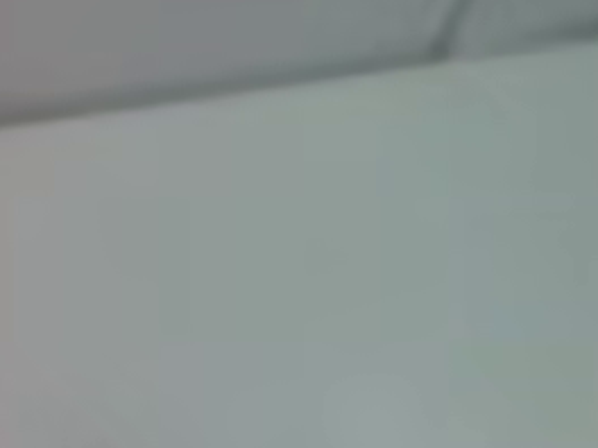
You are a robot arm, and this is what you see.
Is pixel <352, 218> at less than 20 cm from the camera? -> no
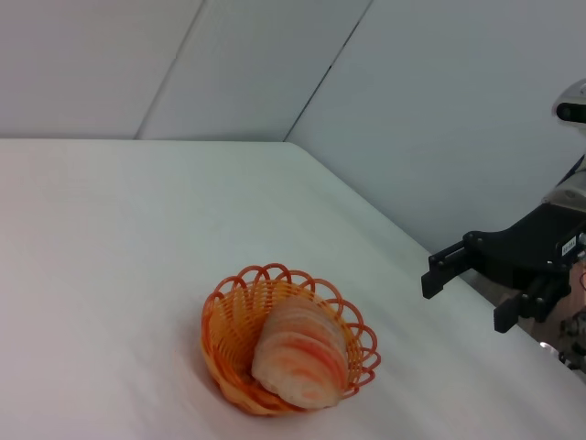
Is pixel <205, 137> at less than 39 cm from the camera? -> no
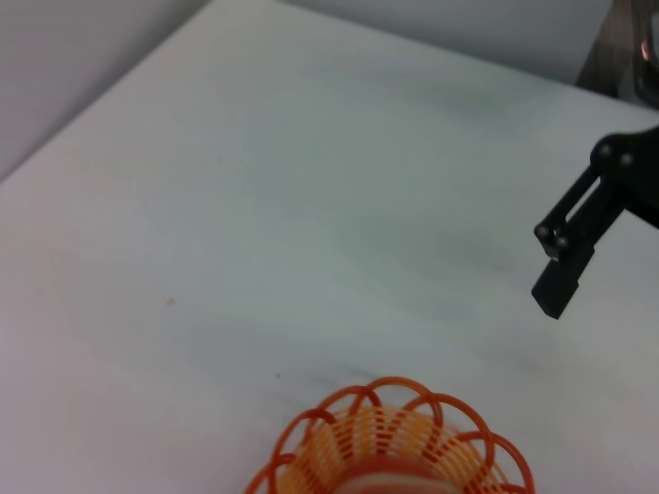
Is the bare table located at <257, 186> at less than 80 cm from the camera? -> yes
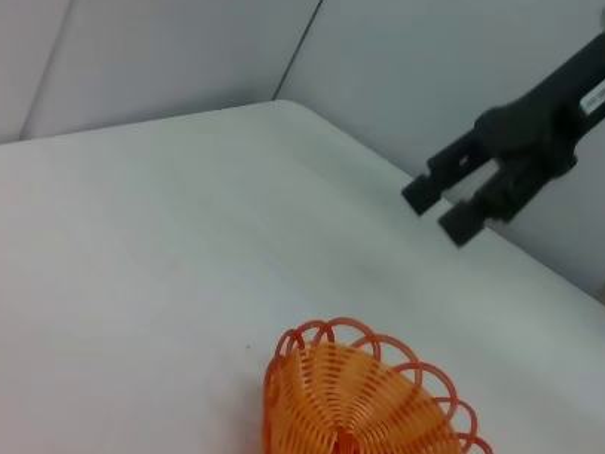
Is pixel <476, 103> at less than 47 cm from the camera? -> no
